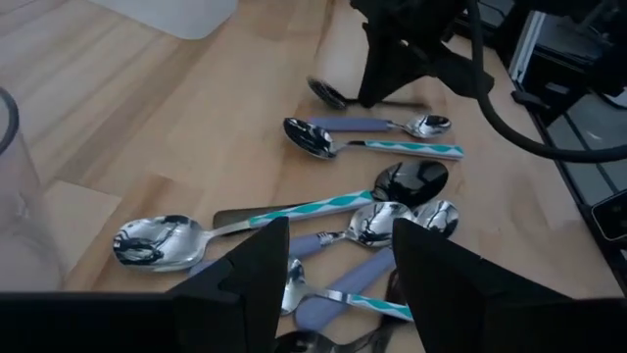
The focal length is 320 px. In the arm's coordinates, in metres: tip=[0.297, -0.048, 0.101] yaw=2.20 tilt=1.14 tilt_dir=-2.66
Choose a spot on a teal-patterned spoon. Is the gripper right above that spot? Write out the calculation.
Teal-patterned spoon: at (299, 290)
Going straight down, the gripper lands at: (278, 332)
Offset right in the image ≈ 0.010 m
Offset up in the image ≈ 0.022 m
Image right, in the arm's axes = (cos(yaw), sin(yaw)) = (cos(2.20), sin(2.20)) = (-0.589, 0.808)
Image up, in the arm's axes = (-sin(yaw), cos(yaw)) = (-0.808, -0.589)
Move = offset right * image right + offset up * image up = 0.010 * (-0.589, 0.808) + 0.022 * (-0.808, -0.589) = (-0.024, -0.005) m
Goal = tip + move = (0.297, -0.048) + (-0.024, -0.005) = (0.273, -0.053) m
Length of the move = sqrt((-0.024)^2 + (-0.005)^2) = 0.025 m
Lined up (within 0.02 m)? 0.025 >= 0.02, so no
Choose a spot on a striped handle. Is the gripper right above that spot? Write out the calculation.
Striped handle: at (347, 202)
Going straight down, the gripper lands at: (278, 332)
Offset right in the image ≈ 0.040 m
Offset up in the image ≈ 0.089 m
Image right, in the arm's axes = (cos(yaw), sin(yaw)) = (cos(2.20), sin(2.20)) = (-0.589, 0.808)
Image up, in the arm's axes = (-sin(yaw), cos(yaw)) = (-0.808, -0.589)
Move = offset right * image right + offset up * image up = 0.040 * (-0.589, 0.808) + 0.089 * (-0.808, -0.589) = (-0.095, -0.020) m
Goal = tip + move = (0.297, -0.048) + (-0.095, -0.020) = (0.202, -0.068) m
Length of the move = sqrt((-0.095)^2 + (-0.020)^2) = 0.097 m
Lined up (within 0.02 m)? 0.097 >= 0.02, so no
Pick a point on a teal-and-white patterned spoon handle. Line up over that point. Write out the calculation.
Teal-and-white patterned spoon handle: at (427, 150)
Going straight down, the gripper lands at: (278, 332)
Offset right in the image ≈ 0.133 m
Offset up in the image ≈ 0.179 m
Image right, in the arm's axes = (cos(yaw), sin(yaw)) = (cos(2.20), sin(2.20)) = (-0.589, 0.808)
Image up, in the arm's axes = (-sin(yaw), cos(yaw)) = (-0.808, -0.589)
Move = offset right * image right + offset up * image up = 0.133 * (-0.589, 0.808) + 0.179 * (-0.808, -0.589) = (-0.223, 0.002) m
Goal = tip + move = (0.297, -0.048) + (-0.223, 0.002) = (0.074, -0.046) m
Length of the move = sqrt((-0.223)^2 + 0.002^2) = 0.223 m
Lined up before moving (within 0.02 m)? 0.223 >= 0.02, so no
